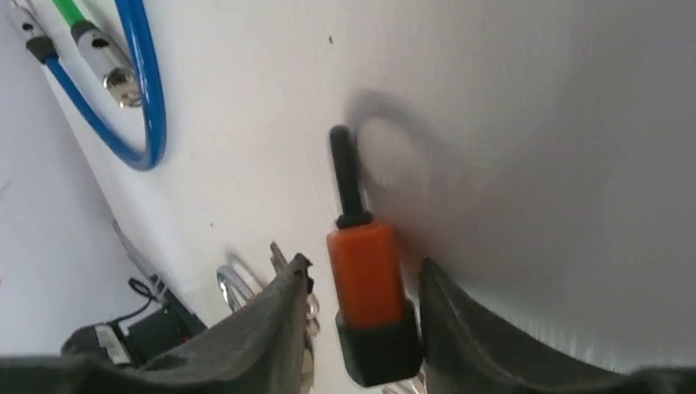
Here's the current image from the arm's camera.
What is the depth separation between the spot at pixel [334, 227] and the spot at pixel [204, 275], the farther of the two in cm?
24.1 centimeters
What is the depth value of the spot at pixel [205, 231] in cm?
35.2 centimeters
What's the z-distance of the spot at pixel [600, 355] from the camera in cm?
10.7 centimeters
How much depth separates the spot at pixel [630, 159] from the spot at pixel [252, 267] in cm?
21.5 centimeters
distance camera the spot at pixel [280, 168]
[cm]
20.1 centimeters
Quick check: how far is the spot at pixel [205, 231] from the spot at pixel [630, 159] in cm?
31.3 centimeters
